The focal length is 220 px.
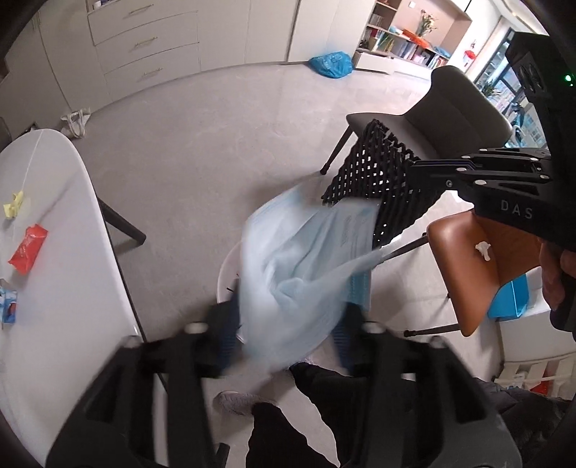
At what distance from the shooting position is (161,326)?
0.777 metres

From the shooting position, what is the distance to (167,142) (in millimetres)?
1125

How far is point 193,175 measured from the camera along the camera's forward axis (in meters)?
1.065

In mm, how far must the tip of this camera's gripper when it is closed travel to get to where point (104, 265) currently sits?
183

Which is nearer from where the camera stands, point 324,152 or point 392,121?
point 392,121

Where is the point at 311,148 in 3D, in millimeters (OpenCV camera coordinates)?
(162, -520, 1258)

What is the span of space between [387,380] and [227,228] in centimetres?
98.1

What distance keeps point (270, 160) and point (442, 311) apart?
52.59 inches

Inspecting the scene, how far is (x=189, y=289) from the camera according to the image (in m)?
0.860

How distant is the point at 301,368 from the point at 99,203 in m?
0.793

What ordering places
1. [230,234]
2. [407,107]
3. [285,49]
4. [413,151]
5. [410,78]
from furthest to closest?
[410,78], [407,107], [285,49], [230,234], [413,151]

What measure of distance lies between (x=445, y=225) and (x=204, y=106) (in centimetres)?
155.8

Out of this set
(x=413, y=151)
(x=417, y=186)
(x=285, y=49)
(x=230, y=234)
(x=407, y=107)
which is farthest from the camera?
(x=407, y=107)

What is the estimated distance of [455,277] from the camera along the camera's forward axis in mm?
578

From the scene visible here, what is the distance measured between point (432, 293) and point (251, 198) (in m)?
1.137

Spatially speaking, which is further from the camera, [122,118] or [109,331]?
[122,118]

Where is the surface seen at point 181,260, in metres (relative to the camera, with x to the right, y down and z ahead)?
(-0.454, 0.113, 0.899)

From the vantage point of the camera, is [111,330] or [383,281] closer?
[111,330]

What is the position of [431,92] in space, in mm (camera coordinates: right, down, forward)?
(682, -658, 694)

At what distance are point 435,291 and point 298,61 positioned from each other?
7.253 feet

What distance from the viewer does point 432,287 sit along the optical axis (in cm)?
104.9

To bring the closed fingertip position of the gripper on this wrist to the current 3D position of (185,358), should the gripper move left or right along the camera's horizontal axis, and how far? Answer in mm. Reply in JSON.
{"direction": "left", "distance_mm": 35}

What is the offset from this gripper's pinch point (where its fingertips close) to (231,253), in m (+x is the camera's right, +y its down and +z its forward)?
(-0.101, 0.001, 0.284)

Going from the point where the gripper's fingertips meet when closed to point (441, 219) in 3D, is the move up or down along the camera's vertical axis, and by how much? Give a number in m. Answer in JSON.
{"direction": "up", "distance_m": 0.091}

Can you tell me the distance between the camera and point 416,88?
82.83 inches

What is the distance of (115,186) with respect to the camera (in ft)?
3.180

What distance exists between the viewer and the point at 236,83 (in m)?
1.432
